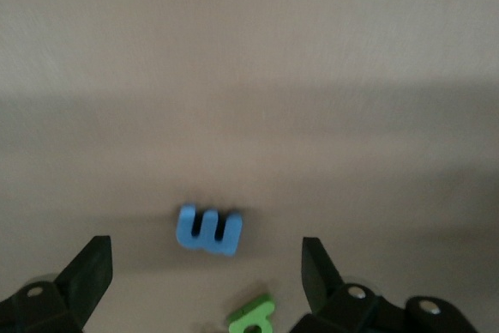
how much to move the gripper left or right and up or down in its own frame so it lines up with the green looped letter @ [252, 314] In gripper coordinates, pointing the fingers straight at the green looped letter @ [252, 314] calls for a shift of 0.03 m to the right and 0.05 m down.
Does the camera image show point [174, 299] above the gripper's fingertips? No.
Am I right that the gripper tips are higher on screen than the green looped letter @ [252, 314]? Yes.
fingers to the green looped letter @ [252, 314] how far The green looped letter @ [252, 314] is 0.06 m away.
